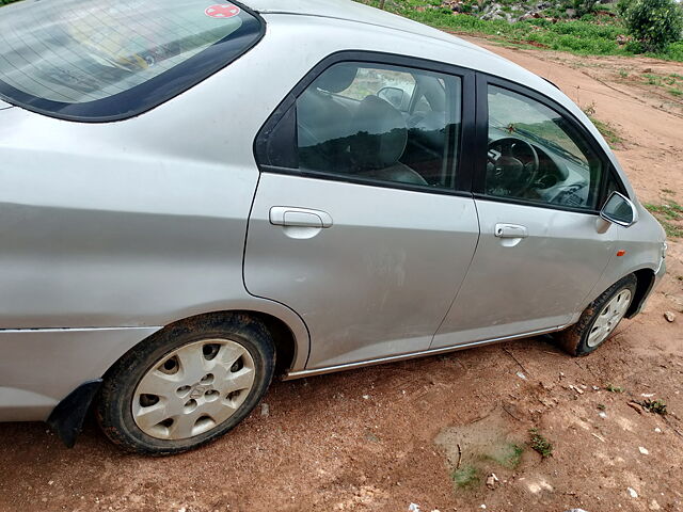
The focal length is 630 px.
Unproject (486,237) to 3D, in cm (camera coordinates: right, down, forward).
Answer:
(65, -8, 283)

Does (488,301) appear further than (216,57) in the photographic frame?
Yes

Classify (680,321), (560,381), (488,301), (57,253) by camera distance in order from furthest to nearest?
(680,321)
(560,381)
(488,301)
(57,253)

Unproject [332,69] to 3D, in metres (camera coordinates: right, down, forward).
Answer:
(-0.03, -0.70, 2.36)

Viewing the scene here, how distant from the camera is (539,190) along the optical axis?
10.4ft

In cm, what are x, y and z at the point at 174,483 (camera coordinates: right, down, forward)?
(-65, 89, 245)

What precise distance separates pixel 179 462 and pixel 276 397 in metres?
0.63

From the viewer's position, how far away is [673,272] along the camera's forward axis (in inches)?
226

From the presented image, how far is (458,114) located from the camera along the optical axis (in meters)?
2.76

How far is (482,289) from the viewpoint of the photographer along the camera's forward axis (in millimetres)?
3027

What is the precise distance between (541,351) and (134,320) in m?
2.90

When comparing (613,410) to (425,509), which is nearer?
(425,509)

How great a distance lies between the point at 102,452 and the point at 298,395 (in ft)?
3.12

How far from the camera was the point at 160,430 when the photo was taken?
243cm

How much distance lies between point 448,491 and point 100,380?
5.05 ft

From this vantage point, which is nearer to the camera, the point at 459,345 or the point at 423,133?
the point at 423,133

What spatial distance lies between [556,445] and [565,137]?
1568mm

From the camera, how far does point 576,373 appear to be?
3.96 meters

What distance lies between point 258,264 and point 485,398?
178 cm

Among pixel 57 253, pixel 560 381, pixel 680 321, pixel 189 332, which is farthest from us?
pixel 680 321

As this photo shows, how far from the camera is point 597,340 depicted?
4184 mm

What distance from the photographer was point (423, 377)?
3.47 meters

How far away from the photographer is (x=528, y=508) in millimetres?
2736
